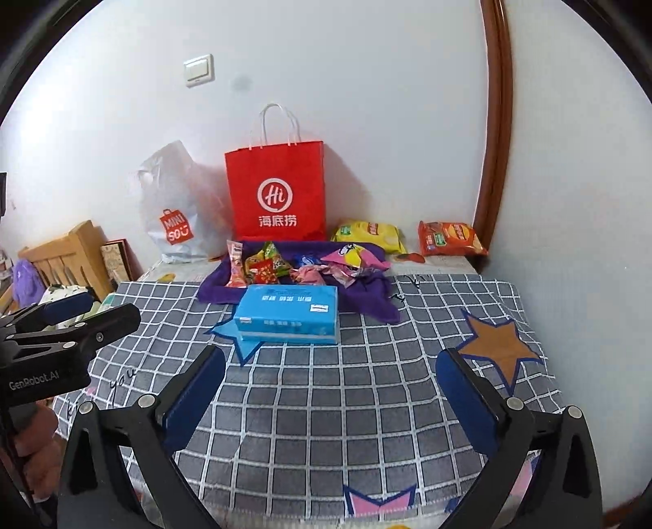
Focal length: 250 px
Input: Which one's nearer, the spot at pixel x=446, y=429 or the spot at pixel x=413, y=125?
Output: the spot at pixel x=446, y=429
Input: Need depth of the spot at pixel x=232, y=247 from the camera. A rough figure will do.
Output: 516 millimeters
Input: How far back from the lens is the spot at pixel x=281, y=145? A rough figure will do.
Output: 498 millimeters
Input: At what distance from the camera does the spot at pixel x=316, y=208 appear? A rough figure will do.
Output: 573 millimeters
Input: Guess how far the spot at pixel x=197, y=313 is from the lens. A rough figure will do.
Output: 441 millimeters
